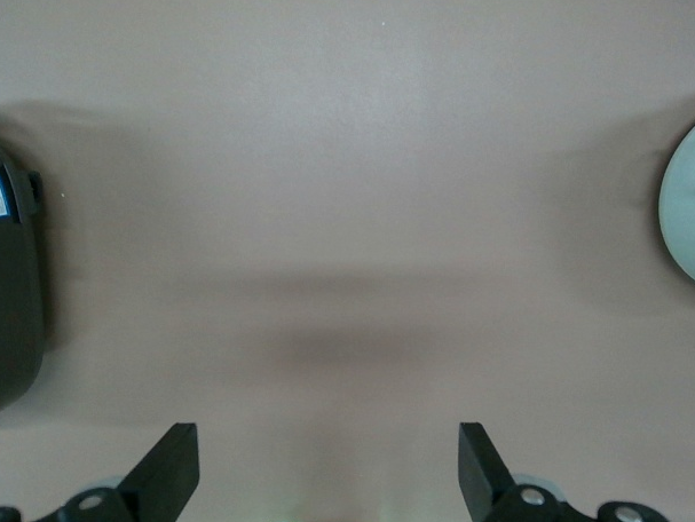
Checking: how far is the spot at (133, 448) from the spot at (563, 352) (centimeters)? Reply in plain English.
Taking depth into account, the spot at (133, 448) and the spot at (563, 352) are 60.1 cm apart.

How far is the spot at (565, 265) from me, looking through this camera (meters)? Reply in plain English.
The distance between the lens and the spot at (565, 265) is 0.554 m.

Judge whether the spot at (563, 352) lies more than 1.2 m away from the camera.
No.

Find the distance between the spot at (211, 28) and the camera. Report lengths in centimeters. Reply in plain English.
The estimated depth of the spot at (211, 28) from the camera is 51.0 cm.

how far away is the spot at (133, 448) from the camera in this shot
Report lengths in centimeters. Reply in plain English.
Looking through the camera, the spot at (133, 448) is about 61.6 cm away.

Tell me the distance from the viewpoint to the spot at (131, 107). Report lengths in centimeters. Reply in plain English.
The spot at (131, 107) is at a depth of 52.9 cm.

